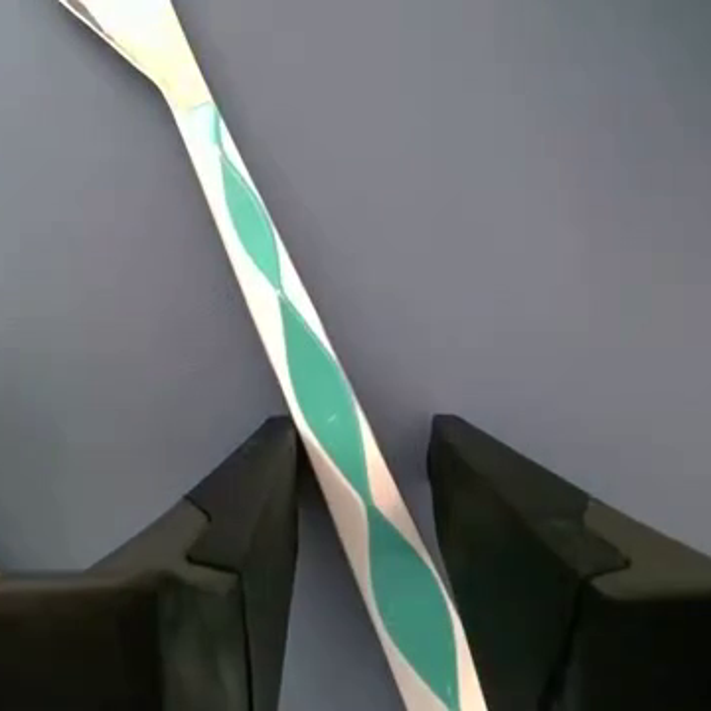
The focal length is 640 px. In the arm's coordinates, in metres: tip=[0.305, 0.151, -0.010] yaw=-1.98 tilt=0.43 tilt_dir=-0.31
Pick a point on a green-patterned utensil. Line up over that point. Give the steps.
Green-patterned utensil: pixel (305, 376)
Spot straight below the gripper: (362, 460)
Error right in the image ≈ -0.010 m
Error up in the image ≈ 0.014 m
Image right, in the arm's axes = (cos(yaw), sin(yaw)) = (cos(-1.98), sin(-1.98)) = (-0.398, -0.917)
Image up, in the arm's axes = (-sin(yaw), cos(yaw)) = (0.917, -0.398)
Move = error right × image right + error up × image up = -0.010 × (-0.398, -0.917) + 0.014 × (0.917, -0.398) = (0.017, 0.004) m
New position = tip + move = (0.305, 0.151) + (0.017, 0.004) = (0.322, 0.155) m
Length of the move = √(0.017² + 0.004²) = 0.017 m
Lined up already (within 0.02 m)? 0.017 < 0.02, so yes
